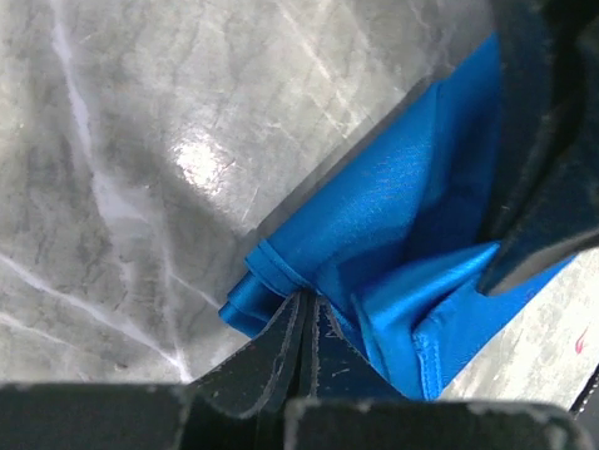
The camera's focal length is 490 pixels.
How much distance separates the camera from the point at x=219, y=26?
12.1 centimetres

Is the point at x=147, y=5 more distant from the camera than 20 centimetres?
No

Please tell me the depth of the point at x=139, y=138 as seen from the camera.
12.2 centimetres

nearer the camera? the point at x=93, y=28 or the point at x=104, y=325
The point at x=93, y=28

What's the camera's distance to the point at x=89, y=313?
13.0 centimetres

